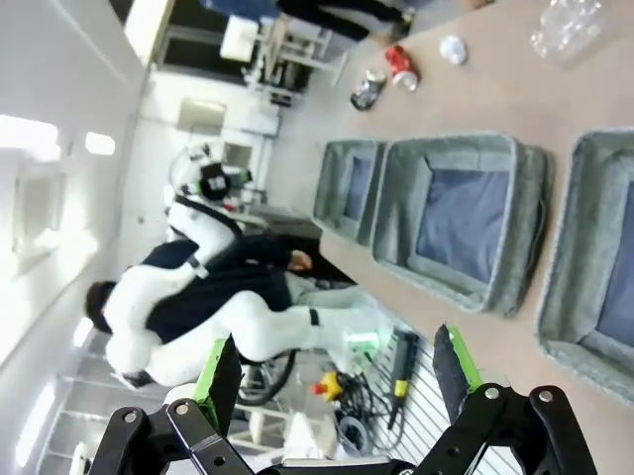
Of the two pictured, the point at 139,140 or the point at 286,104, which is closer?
the point at 139,140

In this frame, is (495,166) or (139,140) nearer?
(495,166)

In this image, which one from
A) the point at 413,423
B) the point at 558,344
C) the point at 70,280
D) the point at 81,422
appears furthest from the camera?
the point at 70,280

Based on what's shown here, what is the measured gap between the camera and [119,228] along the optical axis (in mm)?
5365

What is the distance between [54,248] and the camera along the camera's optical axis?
117.94 inches

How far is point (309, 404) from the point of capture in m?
2.504

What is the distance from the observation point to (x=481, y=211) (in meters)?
0.490

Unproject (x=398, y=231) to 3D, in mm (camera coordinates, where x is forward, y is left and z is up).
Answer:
(632, -149, 27)

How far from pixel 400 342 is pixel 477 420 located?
77.8 cm

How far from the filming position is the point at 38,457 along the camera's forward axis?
2.268 metres

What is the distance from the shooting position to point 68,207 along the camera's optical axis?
325.6 centimetres

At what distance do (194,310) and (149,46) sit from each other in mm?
5197

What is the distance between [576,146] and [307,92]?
5.072 metres

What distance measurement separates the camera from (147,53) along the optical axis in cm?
453.7

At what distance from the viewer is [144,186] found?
527.4 centimetres

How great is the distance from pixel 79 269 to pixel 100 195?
1090 millimetres

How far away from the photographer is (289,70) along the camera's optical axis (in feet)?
15.656

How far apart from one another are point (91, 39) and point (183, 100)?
2248mm

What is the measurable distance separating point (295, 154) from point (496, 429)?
5047 millimetres

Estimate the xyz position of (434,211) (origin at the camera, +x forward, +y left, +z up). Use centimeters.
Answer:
(59.6, -20.5, 6.0)

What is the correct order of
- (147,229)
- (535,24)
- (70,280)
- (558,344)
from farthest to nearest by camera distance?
(147,229)
(70,280)
(535,24)
(558,344)

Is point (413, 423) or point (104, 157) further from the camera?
point (104, 157)

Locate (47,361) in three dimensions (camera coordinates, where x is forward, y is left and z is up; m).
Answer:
(2.836, 2.715, -1.175)
